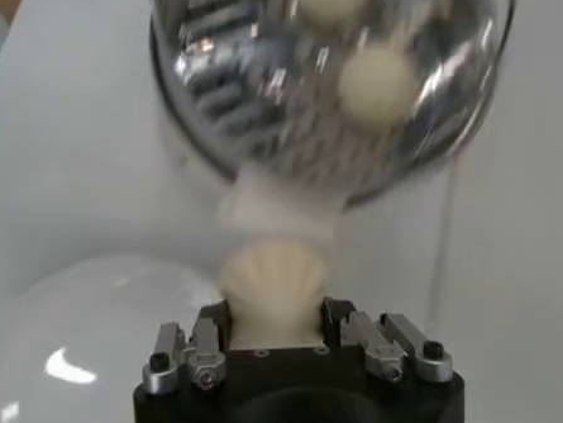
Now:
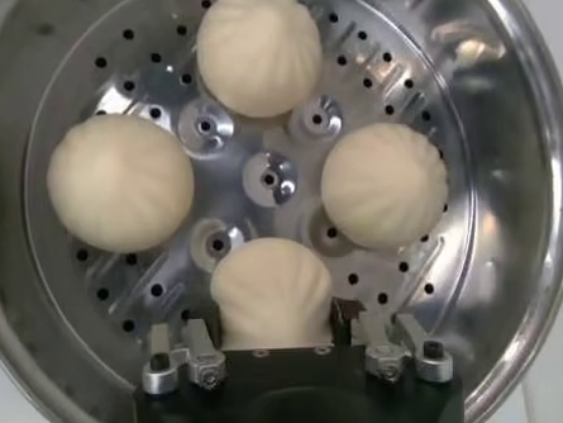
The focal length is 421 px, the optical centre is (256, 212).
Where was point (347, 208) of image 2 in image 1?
[353, 79]
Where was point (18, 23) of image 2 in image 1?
out of view
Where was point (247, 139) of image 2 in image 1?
[306, 29]
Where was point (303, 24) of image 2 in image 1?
out of view
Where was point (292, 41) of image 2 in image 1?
out of view
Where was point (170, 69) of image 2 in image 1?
out of view
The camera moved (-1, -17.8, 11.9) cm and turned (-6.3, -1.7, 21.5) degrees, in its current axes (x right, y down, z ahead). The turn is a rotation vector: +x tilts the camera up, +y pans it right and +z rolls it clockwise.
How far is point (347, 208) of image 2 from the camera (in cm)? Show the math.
Match in image 1: (353, 79)
Lens distortion: small
Corrected for the turn = (353, 79) rotated by (6.3, 1.7, -21.5) degrees = (303, -5)
Shift in y = -5 - 208 = -213 px
Pixels from centre = -5 - 212 = -217 px
Depth = (focal length · move down - pixels from centre · move ahead) / shift = (421 · (-17.8) - (-217) · 11.9) / (-213) = (-7493.8 - (-2582.3)) / (-213) = -4911.5 / (-213) = 23.1 cm
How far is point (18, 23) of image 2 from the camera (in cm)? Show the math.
Match in image 1: out of view, so can't triangulate
Depth ≈ 18.6 cm
